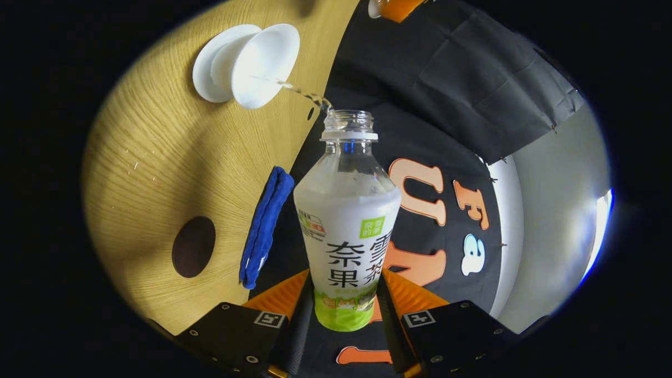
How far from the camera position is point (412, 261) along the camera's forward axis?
0.54 m

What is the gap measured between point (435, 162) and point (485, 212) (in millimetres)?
548

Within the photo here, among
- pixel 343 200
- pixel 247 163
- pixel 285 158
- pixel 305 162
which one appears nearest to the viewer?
pixel 343 200

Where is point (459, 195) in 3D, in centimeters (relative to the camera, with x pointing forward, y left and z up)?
(79.2, -66.4, -4.1)

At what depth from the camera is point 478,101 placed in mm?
657

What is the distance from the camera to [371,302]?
0.361 ft

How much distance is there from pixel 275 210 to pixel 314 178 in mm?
387

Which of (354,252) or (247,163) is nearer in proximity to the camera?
(354,252)

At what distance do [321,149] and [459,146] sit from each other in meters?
0.96

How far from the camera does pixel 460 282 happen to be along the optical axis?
551 millimetres

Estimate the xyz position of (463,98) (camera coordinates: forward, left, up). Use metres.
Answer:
(0.671, -0.698, 0.577)

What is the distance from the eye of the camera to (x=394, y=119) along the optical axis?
2.757 feet

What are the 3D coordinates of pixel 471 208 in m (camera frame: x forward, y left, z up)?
(0.792, -0.770, -0.125)

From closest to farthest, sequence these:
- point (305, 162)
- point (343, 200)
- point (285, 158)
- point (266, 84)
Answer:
point (343, 200) < point (266, 84) < point (285, 158) < point (305, 162)

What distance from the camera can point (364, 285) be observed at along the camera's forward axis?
0.09 metres

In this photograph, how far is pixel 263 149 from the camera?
0.32 metres

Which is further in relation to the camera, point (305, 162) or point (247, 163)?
point (305, 162)

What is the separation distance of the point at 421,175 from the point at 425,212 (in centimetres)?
19.9

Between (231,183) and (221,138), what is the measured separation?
0.09 meters

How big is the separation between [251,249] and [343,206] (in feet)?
1.39

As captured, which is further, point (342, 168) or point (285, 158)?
point (285, 158)

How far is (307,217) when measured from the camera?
0.08 metres

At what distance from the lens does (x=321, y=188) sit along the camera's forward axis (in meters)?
0.07
